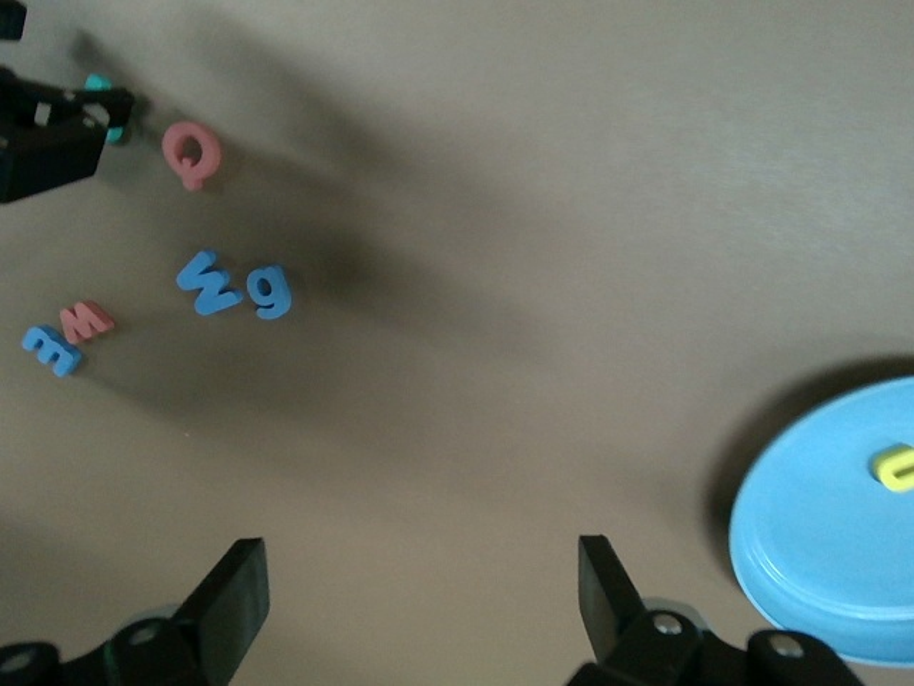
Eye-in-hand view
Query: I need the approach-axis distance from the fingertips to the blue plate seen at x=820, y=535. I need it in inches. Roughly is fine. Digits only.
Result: 7
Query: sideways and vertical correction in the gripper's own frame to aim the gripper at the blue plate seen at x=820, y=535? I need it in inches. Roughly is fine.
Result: 9 to the right; 3 down
